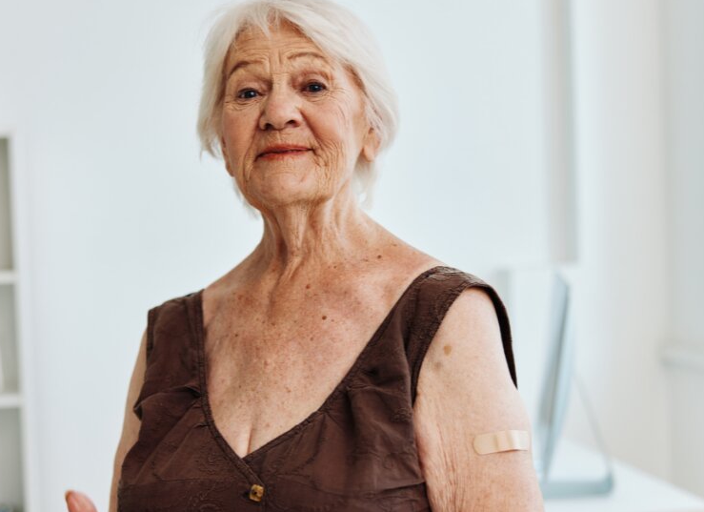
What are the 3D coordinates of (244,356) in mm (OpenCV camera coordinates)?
(-156, 145, 1372)

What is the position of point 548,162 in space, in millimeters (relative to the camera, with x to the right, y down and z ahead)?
(673, -321, 3264)

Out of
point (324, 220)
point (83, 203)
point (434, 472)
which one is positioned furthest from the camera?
point (83, 203)

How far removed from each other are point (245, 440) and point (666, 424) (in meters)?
2.45

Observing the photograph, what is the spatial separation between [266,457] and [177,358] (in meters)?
0.28

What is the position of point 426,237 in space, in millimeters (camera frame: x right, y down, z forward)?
(249, -61, 3179)

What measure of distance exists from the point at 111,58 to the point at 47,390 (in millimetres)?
1064

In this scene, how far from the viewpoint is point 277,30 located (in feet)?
4.46

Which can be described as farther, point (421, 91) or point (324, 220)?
point (421, 91)

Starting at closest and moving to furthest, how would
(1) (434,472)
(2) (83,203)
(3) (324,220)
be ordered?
(1) (434,472) < (3) (324,220) < (2) (83,203)

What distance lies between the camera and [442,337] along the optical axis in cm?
122

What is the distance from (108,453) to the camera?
298 cm

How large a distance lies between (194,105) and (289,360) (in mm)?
1855

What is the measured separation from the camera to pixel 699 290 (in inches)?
124

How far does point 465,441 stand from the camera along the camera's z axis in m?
1.17

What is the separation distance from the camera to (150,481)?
50.7 inches

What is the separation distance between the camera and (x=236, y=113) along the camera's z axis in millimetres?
1377

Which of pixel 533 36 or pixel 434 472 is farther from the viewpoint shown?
pixel 533 36

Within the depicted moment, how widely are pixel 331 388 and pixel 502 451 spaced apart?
9.6 inches

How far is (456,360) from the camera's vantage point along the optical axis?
1203mm

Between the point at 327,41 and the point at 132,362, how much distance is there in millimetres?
1899

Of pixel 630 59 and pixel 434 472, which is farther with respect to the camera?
pixel 630 59

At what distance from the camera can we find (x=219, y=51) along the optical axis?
4.62 ft
